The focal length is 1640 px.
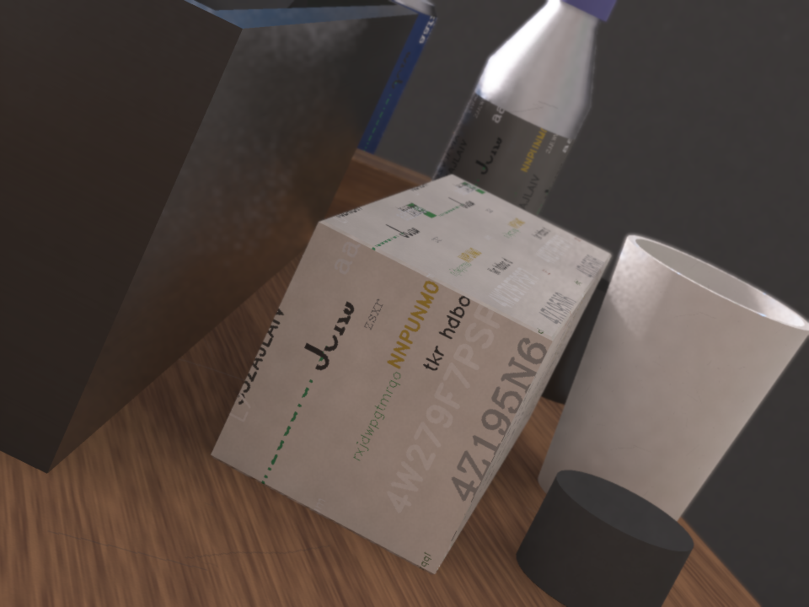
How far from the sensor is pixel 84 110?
38.8 centimetres

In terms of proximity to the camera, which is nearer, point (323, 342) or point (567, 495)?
point (323, 342)

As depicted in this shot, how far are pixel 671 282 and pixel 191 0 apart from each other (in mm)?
219

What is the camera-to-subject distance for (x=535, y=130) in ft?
2.44

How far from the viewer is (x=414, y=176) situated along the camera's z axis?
33.55 inches

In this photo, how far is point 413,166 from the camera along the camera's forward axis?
3.05 metres

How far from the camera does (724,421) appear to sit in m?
0.56

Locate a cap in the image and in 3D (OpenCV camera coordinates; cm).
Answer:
(602, 545), at (5.7, 7.0, 47.7)

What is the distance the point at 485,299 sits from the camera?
0.45 meters

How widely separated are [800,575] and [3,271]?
2.81 meters

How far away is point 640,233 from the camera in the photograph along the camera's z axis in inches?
117.88

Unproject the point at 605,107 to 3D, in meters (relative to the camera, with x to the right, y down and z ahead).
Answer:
(0.364, -0.354, 2.973)

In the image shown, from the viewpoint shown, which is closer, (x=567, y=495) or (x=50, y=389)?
(x=50, y=389)

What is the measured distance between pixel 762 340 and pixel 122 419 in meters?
0.21

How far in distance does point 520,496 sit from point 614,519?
0.08 meters

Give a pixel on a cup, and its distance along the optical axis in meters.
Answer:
(670, 374), 0.548 meters

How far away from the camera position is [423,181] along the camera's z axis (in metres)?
0.85

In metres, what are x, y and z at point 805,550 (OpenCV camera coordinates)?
(0.737, 0.455, 3.024)

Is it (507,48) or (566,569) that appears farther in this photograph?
(507,48)
